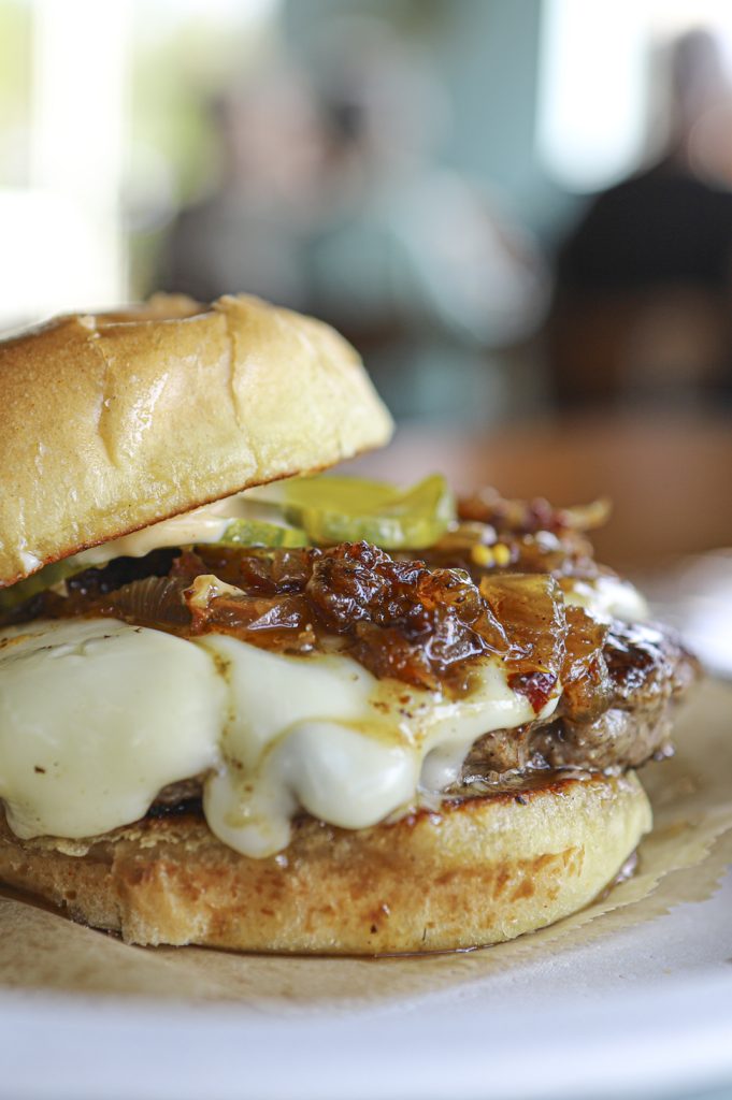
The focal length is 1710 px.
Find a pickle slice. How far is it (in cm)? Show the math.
Pixel: (369, 511)
Endpoints: (281, 503), (453, 516)
Size in pixels = √((453 − 281)² + (516 − 503)²) = 172 px
Real size ≈ 2.9 cm
Depth = focal length × real size ÷ size in pixels = 1710 × 2.9 ÷ 172 = 28.8 cm
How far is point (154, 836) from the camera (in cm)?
24.6
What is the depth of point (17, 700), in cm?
24.3
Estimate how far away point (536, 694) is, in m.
0.246
